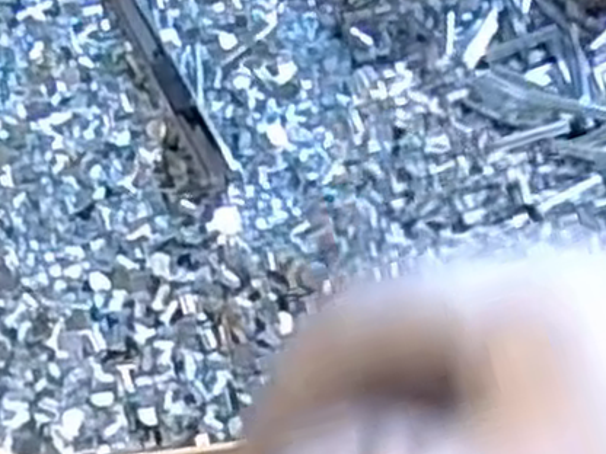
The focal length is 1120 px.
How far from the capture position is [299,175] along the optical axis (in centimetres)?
37.3

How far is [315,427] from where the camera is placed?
0.769ft

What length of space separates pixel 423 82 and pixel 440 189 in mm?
54

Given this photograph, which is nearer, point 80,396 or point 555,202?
point 80,396

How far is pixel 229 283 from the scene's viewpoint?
1.116 ft

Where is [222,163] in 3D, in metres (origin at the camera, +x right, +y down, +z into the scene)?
(-0.026, -0.021, 0.363)

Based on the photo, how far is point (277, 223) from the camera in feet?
1.171

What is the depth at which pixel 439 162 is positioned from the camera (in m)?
0.381

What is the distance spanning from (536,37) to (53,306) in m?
0.212

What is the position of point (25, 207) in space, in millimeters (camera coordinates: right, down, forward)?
(-89, -6, 354)

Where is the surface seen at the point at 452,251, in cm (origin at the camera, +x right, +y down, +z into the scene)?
(4.5, 0.7, 35.2)

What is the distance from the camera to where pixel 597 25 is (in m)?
0.431

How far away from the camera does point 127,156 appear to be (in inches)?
14.57

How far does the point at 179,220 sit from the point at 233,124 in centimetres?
4.4

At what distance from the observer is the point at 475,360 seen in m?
0.233

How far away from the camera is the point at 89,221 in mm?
353

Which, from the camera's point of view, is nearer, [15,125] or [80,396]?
[80,396]

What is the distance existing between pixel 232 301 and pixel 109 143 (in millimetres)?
76

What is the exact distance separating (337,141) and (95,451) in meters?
0.135

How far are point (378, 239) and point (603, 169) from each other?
0.280ft
